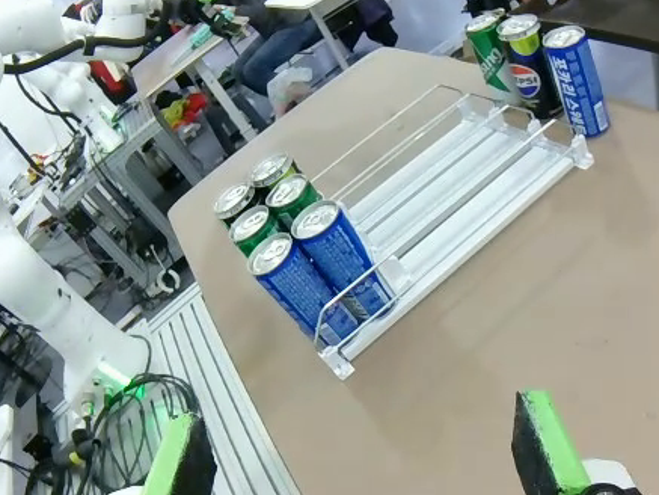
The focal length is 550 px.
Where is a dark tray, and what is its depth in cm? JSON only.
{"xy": [655, 9], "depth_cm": 64.7}
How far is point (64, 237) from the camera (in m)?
2.949
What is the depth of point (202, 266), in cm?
84.9
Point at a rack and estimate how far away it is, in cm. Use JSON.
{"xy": [457, 163], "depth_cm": 70.8}
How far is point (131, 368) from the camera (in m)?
0.947
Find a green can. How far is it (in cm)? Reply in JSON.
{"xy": [293, 193], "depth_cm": 56.5}
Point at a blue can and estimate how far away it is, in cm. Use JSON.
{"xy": [564, 46], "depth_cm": 55.2}
